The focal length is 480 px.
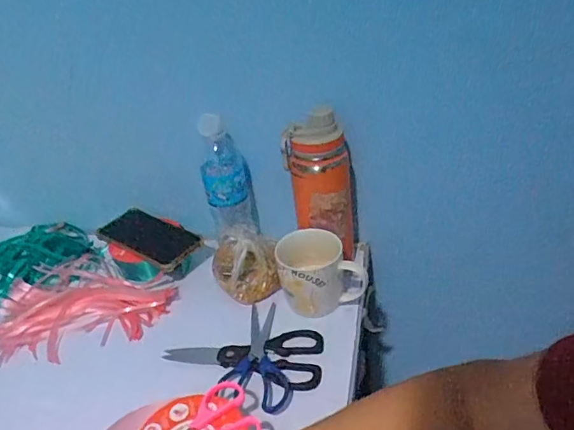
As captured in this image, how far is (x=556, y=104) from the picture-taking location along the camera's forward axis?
0.418m

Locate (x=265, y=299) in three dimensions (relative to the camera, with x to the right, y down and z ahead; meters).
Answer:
(-0.029, 0.115, 0.661)

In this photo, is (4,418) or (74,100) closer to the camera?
(4,418)

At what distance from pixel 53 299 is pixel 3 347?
0.287 ft

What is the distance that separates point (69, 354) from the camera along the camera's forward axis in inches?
24.75

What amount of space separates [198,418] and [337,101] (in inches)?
14.59

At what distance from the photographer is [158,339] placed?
2.077 feet

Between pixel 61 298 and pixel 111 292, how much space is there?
3.00 inches

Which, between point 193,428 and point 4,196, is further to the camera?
point 4,196

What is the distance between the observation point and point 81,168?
84.2cm

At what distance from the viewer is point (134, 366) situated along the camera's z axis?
60.2 centimetres

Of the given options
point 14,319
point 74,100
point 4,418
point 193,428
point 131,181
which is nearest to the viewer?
point 193,428

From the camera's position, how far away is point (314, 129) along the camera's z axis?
1.973ft

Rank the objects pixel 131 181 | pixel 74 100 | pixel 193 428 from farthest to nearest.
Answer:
1. pixel 131 181
2. pixel 74 100
3. pixel 193 428

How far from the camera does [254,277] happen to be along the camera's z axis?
2.209ft

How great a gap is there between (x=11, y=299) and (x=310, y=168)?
0.478 metres

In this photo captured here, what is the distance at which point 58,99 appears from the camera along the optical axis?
2.468 ft

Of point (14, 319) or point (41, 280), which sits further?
point (41, 280)

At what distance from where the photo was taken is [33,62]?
717 mm

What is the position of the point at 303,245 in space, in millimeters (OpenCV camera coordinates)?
(23, 41, 664)

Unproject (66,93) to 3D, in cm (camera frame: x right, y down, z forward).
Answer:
(-33.6, -18.6, 73.7)

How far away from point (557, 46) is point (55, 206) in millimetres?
839

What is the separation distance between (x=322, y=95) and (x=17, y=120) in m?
0.546
